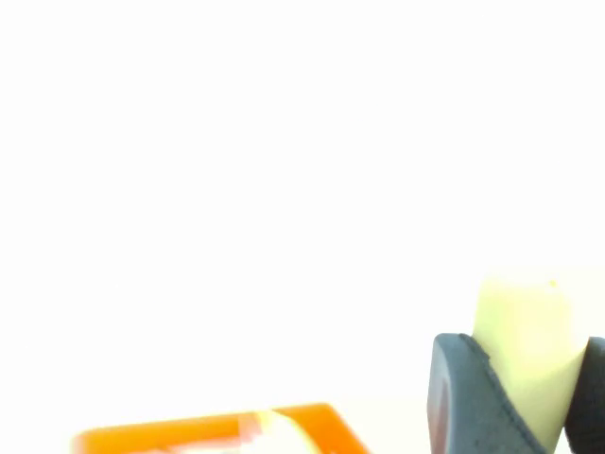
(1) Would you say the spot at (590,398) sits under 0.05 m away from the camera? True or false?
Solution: false
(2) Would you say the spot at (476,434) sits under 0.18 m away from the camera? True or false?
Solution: true
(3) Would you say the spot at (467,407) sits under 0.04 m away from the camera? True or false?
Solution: false
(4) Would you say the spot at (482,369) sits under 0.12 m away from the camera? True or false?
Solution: true
